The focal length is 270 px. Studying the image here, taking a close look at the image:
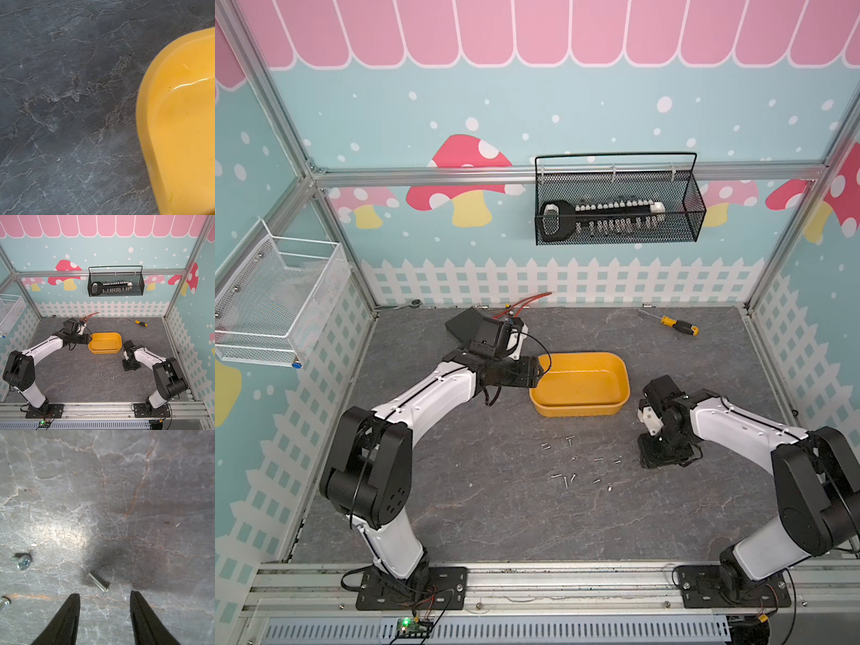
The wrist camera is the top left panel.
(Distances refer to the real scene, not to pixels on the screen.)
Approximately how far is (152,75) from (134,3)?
3.98 inches

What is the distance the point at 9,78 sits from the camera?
22.0cm

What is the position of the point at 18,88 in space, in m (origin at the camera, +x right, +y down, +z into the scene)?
(-0.056, -0.012, 0.219)

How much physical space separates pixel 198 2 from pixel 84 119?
0.14 metres

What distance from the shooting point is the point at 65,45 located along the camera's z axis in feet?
0.73

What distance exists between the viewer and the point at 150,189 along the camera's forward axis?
205 millimetres

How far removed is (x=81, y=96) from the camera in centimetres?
21.7

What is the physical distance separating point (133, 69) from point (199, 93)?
56mm

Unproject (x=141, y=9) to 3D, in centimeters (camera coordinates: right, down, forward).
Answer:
(2.9, -7.7, 22.9)

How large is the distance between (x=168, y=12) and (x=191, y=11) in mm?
21

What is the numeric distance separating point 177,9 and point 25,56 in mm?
122

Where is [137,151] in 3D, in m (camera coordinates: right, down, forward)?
(0.024, 0.031, 0.210)

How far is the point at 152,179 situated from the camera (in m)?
0.14

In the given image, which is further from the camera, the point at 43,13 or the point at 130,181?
the point at 43,13

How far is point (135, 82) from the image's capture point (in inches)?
8.62

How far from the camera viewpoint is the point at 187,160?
0.670 feet

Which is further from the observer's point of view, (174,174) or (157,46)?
(157,46)

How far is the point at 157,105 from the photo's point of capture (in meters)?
0.21

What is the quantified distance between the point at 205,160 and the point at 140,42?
0.10 m

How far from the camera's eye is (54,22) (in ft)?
0.74
